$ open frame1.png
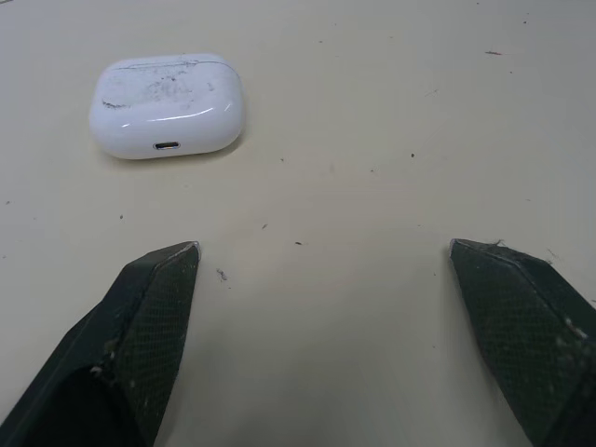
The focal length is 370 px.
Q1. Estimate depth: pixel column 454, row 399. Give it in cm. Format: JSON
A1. {"result_cm": 8.6}

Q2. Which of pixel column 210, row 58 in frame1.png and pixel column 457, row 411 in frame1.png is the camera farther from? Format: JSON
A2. {"result": "pixel column 210, row 58 in frame1.png"}

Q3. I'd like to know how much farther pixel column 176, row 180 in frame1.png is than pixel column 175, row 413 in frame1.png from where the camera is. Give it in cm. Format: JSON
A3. {"result_cm": 3.7}

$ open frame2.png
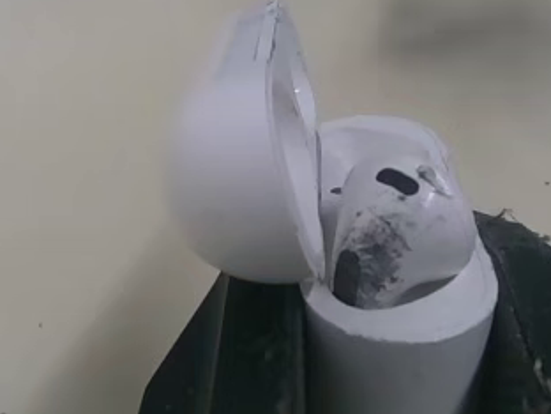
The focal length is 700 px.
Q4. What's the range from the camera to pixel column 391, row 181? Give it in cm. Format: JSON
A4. {"result_cm": 7.0}

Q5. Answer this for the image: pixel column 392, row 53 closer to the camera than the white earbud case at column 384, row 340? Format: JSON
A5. {"result": false}

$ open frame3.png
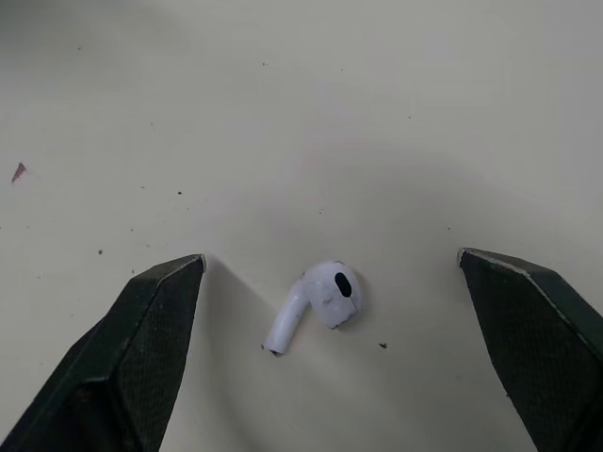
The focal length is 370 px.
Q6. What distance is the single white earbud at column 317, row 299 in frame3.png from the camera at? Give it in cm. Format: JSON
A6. {"result_cm": 9.9}

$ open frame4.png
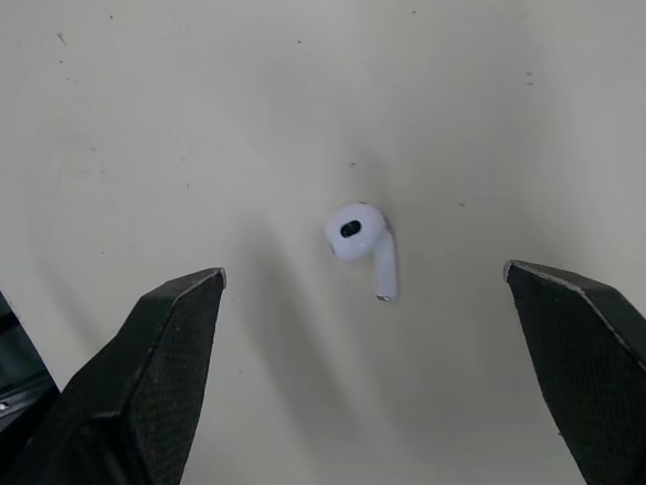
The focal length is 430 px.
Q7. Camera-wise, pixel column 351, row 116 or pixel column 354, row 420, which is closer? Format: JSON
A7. {"result": "pixel column 351, row 116"}

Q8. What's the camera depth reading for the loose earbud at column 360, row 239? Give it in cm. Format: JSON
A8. {"result_cm": 13.0}

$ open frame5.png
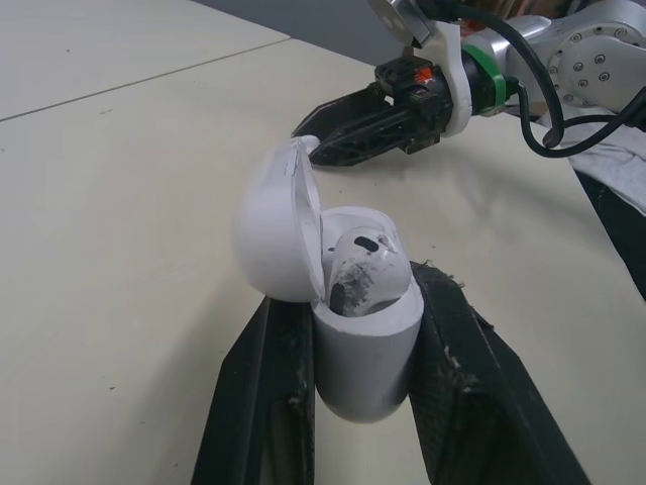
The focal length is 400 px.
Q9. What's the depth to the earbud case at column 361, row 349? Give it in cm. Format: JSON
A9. {"result_cm": 6.5}

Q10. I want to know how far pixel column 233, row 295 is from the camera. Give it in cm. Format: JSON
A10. {"result_cm": 16.8}

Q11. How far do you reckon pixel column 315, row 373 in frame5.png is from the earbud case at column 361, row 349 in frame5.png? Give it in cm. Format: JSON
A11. {"result_cm": 1.3}

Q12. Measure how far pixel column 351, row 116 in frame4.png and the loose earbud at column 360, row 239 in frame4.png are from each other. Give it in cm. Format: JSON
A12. {"result_cm": 3.6}

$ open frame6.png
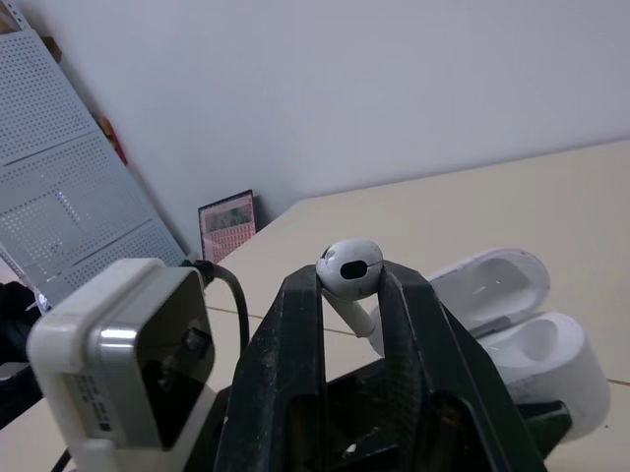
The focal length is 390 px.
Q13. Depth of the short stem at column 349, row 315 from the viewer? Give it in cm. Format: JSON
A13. {"result_cm": 10.5}

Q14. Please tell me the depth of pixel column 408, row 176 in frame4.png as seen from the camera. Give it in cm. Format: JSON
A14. {"result_cm": 12.6}

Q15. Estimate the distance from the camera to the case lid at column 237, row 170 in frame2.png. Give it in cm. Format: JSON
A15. {"result_cm": 6.2}

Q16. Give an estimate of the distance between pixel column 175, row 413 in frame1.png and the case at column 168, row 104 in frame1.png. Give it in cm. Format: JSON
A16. {"result_cm": 8.5}

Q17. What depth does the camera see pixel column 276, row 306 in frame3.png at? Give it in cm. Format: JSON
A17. {"result_cm": 10.5}

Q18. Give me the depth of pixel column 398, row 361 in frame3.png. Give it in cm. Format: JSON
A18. {"result_cm": 9.9}

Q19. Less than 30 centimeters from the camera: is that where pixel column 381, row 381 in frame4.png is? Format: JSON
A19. {"result": true}

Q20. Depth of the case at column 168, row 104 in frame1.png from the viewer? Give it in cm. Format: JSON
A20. {"result_cm": 11.1}

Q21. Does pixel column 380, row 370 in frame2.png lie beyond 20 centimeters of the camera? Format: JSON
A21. {"result": false}

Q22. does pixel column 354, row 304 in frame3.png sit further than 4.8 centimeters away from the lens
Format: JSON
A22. {"result": true}

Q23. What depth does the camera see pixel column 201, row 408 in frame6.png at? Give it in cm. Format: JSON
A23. {"result_cm": 12.2}

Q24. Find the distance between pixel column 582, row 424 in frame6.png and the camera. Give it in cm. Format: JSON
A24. {"result_cm": 8.7}

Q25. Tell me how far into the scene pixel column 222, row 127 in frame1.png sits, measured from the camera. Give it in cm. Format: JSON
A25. {"result_cm": 11.3}

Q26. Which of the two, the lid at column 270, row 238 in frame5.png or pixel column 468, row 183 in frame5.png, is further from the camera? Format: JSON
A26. {"result": "pixel column 468, row 183 in frame5.png"}

